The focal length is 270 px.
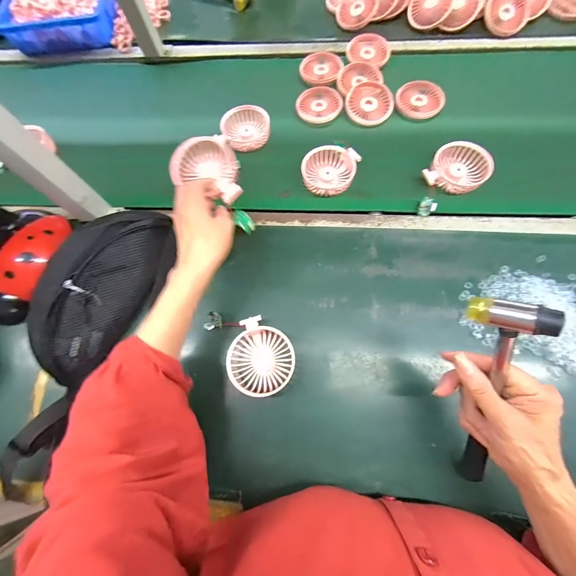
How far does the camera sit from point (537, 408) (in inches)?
9.33

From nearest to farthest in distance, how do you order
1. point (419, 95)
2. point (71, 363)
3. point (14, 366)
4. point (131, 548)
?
point (131, 548)
point (71, 363)
point (14, 366)
point (419, 95)

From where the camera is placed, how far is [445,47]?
1.862ft

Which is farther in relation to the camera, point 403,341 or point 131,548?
point 403,341

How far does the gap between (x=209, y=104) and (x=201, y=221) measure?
0.439 meters

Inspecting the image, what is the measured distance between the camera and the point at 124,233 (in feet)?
1.293

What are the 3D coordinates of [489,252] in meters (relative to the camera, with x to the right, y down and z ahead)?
(0.314, -0.056, 0.425)

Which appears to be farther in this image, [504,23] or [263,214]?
[504,23]

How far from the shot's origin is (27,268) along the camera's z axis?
43.1 centimetres

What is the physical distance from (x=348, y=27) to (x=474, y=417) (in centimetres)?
78.9

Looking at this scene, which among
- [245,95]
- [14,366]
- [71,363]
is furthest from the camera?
[245,95]

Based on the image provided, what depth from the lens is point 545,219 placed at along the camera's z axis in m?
0.444

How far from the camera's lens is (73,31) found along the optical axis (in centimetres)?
60.0

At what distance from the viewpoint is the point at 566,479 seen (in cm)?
23.1

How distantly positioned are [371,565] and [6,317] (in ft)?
1.842

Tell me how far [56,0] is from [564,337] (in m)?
1.157

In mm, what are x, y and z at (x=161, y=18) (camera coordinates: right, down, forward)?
(-295, -628, 637)

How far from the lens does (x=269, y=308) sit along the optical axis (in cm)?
41.8

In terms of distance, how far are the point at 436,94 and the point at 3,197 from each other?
3.062 ft

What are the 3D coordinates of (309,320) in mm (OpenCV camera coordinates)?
(33, 48, 407)

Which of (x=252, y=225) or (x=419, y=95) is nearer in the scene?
(x=252, y=225)

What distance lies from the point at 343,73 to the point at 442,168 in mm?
288

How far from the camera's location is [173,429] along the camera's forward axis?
0.275 metres
